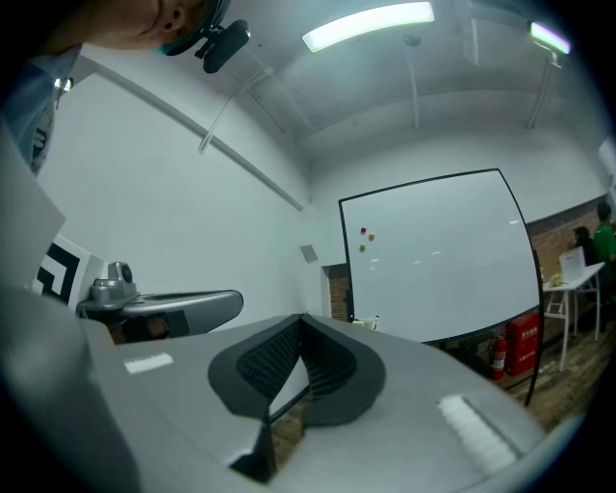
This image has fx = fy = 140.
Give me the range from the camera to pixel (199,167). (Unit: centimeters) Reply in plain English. Along the camera's viewing axis, pixel (199,167) is 76.6 cm out.
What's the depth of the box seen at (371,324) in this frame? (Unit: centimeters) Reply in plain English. The camera sees the box seen at (371,324) at a depth of 62.1 cm.
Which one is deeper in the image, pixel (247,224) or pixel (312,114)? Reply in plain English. From the camera's viewpoint, the farther of pixel (312,114) and pixel (247,224) is pixel (312,114).
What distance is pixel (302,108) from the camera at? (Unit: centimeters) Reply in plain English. Looking through the camera, pixel (302,108) is about 147.8 cm away.
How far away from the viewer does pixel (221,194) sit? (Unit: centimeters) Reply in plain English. The distance from the camera to pixel (221,194) is 89.8 cm.
